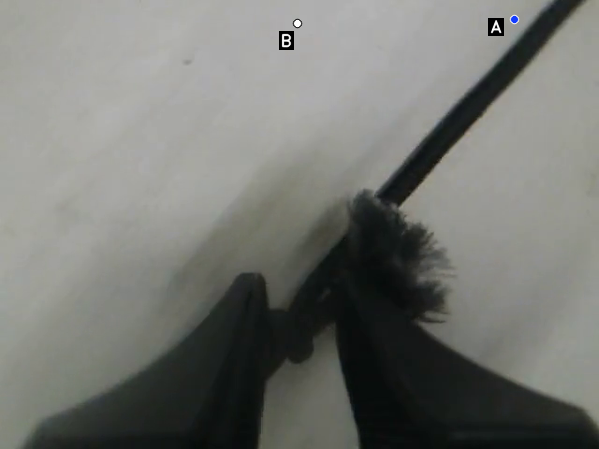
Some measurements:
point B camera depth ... 0.156m
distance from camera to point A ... 0.159m
